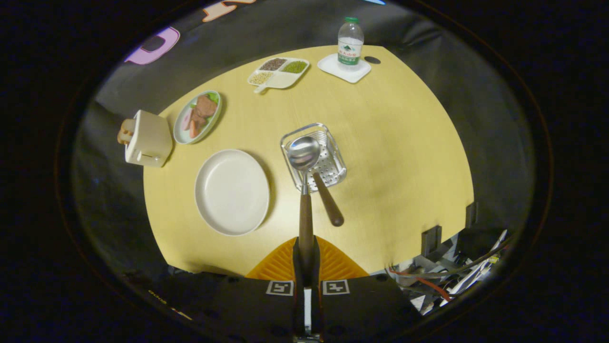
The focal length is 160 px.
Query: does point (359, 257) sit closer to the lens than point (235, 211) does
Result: yes
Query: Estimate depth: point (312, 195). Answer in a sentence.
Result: The camera is 0.317 m from point (312, 195).
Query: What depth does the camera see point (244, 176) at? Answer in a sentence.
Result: I'd say 0.333 m.
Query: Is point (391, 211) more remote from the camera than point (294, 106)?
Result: no
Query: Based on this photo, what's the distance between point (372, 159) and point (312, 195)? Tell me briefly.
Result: Around 0.154 m, point to point.
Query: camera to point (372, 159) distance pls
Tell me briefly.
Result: Maybe 0.310 m.
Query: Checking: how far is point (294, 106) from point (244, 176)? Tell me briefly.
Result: roughly 0.228 m
